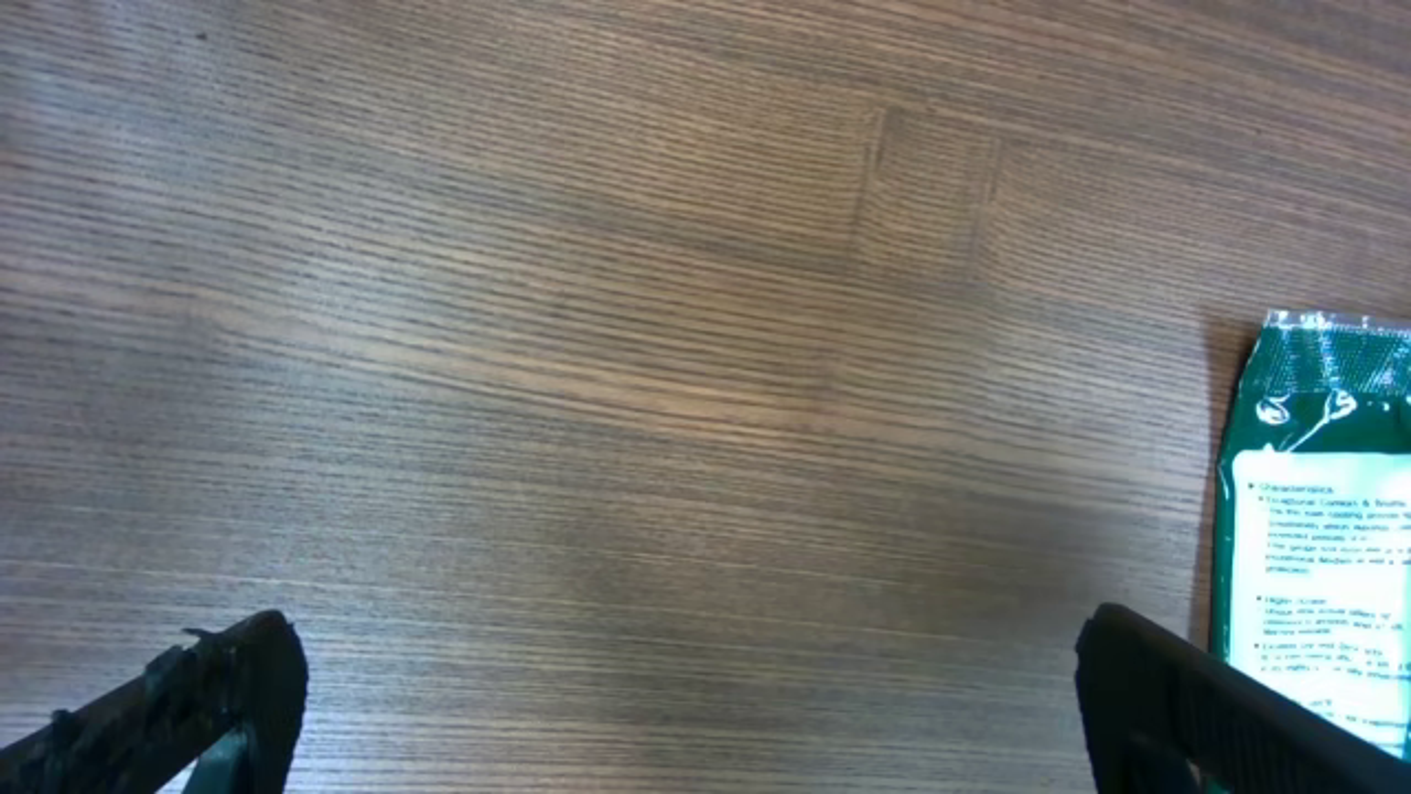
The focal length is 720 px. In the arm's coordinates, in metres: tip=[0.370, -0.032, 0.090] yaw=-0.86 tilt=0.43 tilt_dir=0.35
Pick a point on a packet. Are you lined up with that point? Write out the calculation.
Packet: pixel (1315, 451)
Where the gripper would land: (644, 499)
Gap right in the picture ≈ 0.219 m
Gap up in the picture ≈ 0.011 m
Picture right, in the arm's axes = (cos(yaw), sin(yaw)) = (cos(-0.86), sin(-0.86)) = (0.652, -0.758)
Picture up, in the arm's axes = (-sin(yaw), cos(yaw)) = (0.758, 0.652)
Move = gap right × picture right + gap up × picture up = 0.219 × (0.652, -0.758) + 0.011 × (0.758, 0.652) = (0.151, -0.159) m
Goal = tip + move = (0.370, -0.032) + (0.151, -0.159) = (0.521, -0.191) m
Distance to move = √(0.151² + (-0.159)²) = 0.219 m
Lined up (within 0.02 m)? 0.219 ≥ 0.02, so no
